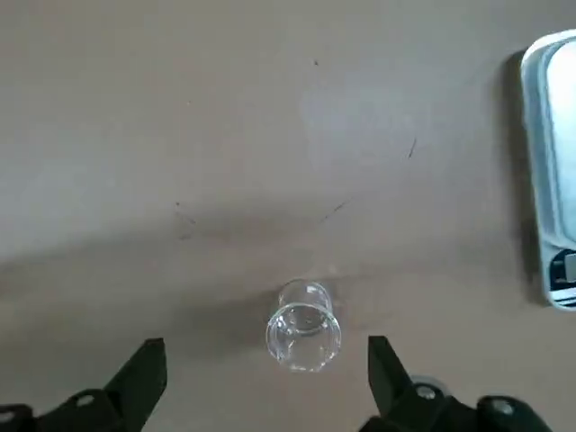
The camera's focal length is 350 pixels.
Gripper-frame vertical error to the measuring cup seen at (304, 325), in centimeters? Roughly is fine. down 5cm
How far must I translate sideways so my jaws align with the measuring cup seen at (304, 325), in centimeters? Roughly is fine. right 2cm
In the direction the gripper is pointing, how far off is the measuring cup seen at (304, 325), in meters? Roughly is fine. 0.13m
